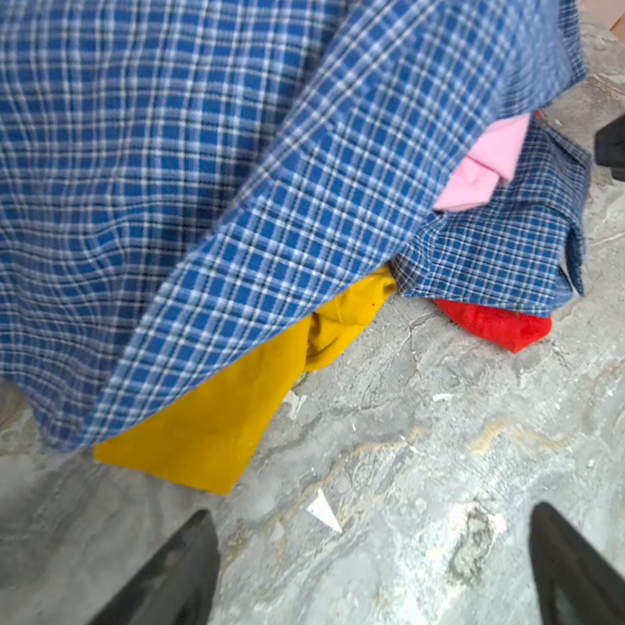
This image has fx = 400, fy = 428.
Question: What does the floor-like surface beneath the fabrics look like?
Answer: It is grey with a marbled pattern, including lighter veins and some tan streaks.

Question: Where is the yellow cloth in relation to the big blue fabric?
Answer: Partly under the blue fabric

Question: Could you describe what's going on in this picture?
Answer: A loose pile of fabric lies on a grey marbled surface, with a large blue and white checked cloth covering much of it. Yellow, pink and red pieces of cloth peek out around it, and a small white scrap lies nearby. Dark, blurry gripper parts show at the bottom edge.

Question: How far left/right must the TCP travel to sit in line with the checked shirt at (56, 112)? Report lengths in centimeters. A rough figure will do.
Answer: left 9 cm

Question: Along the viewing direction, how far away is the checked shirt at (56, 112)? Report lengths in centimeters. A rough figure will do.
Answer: about 11 cm

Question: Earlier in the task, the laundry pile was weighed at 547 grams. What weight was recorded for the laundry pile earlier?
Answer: The laundry pile was recorded at 547 grams.

